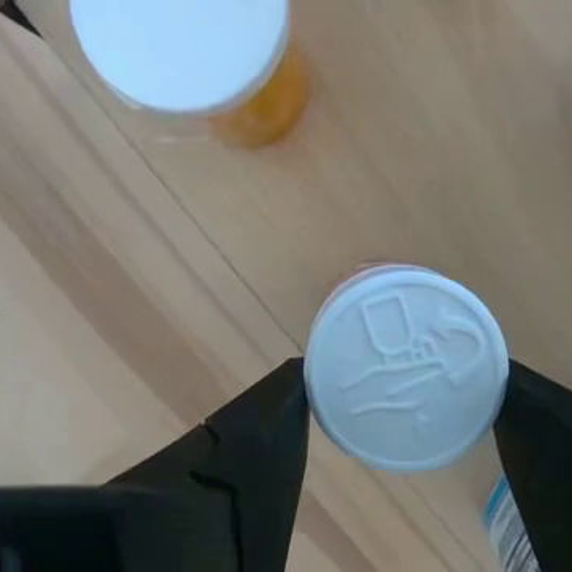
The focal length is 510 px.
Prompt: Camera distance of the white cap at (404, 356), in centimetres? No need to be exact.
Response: 9

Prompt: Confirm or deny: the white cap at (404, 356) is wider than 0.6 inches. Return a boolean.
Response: true

